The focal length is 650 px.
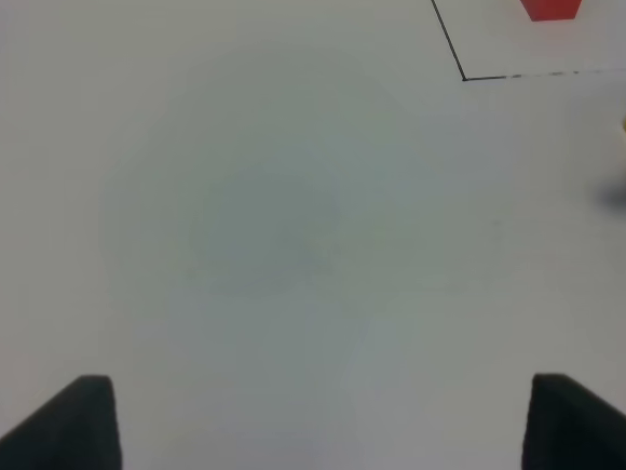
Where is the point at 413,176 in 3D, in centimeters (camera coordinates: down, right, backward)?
(-4.2, 7.2, -47.0)

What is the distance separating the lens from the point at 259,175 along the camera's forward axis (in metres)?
0.466

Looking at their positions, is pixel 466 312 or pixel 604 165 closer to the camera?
pixel 466 312

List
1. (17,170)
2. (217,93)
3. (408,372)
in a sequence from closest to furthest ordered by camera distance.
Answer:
(408,372) → (17,170) → (217,93)

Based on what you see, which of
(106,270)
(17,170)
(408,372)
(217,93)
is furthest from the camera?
(217,93)

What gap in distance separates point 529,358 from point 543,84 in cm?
25.0

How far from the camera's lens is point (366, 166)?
474 millimetres

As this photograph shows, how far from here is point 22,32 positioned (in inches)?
21.72

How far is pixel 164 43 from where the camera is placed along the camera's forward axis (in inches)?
21.65

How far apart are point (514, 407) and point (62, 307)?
10.60 inches

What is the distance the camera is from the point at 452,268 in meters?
0.424

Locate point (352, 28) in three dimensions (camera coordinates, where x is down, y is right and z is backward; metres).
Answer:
(-0.179, 0.034, -0.572)

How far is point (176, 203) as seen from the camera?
1.470 feet

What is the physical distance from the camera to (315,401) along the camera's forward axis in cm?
36.7

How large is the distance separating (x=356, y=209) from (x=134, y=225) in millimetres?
150

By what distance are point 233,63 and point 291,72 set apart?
4.9cm

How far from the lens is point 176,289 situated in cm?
40.7

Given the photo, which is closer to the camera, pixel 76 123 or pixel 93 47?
pixel 76 123

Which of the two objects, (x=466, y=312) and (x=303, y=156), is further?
(x=303, y=156)

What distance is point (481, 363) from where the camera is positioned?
1.263 ft

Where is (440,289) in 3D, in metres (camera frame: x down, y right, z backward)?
(0.034, 0.080, -0.414)

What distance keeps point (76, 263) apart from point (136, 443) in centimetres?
12.8

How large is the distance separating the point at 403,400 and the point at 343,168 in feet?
0.579
